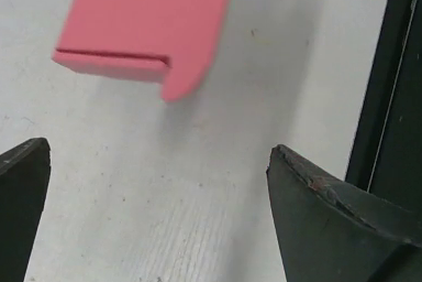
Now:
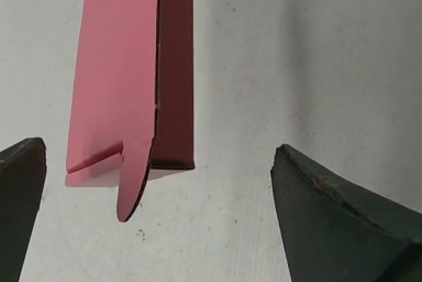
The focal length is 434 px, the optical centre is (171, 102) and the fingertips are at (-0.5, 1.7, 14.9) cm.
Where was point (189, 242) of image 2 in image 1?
[71, 210]
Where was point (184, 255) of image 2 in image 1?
[62, 221]
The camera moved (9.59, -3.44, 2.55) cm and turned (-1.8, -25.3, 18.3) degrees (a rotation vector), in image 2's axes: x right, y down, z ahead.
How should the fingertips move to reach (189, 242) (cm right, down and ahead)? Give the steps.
In image 1: (71, 210)
Lens distortion: small
With the camera's turn undone = (71, 210) rotated by (1.8, 25.3, -18.3) degrees = (300, 192)
Shift in x = 300 - 189 = 111 px
Pixels from centre = 300 - 171 = 129 px
Depth = (focal length * move right - pixels from centre * move ahead) / shift = (434 * 9.59 - 129 * 2.55) / 111 = (4162.06 - 328.95) / 111 = 3833.11 / 111 = 34.5 cm
Right of the camera = (x - centre x) * depth / focal length = (189 - 171) * 34.5 / 434 = 1.4 cm
Down from the camera = (y - centre y) * depth / focal length = (242 - 102) * 34.5 / 434 = 11.1 cm
Offset = (right, down, depth) - fingertips = (1.4, 11.1, 34.5) - (-0.5, 1.7, 14.9) = (1.9, 9.4, 19.6) cm
Between the fingers? no
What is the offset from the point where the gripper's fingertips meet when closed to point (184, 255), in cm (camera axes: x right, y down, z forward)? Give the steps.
In image 1: (62, 221)
Lens distortion: small
With the camera's turn undone = (62, 221) rotated by (1.8, 25.3, -18.3) degrees = (295, 205)
Shift in x = 295 - 184 = 111 px
Pixels from centre = 295 - 171 = 124 px
Depth = (focal length * move right - pixels from centre * move ahead) / shift = (434 * 9.59 - 124 * 2.55) / 111 = (4162.06 - 316.2) / 111 = 3845.86 / 111 = 34.6 cm
Right of the camera = (x - centre x) * depth / focal length = (184 - 171) * 34.6 / 434 = 1.0 cm
Down from the camera = (y - centre y) * depth / focal length = (255 - 102) * 34.6 / 434 = 12.2 cm
Offset = (right, down, depth) - fingertips = (1.0, 12.2, 34.6) - (-0.5, 1.7, 14.9) = (1.5, 10.5, 19.7) cm
Between the fingers? no
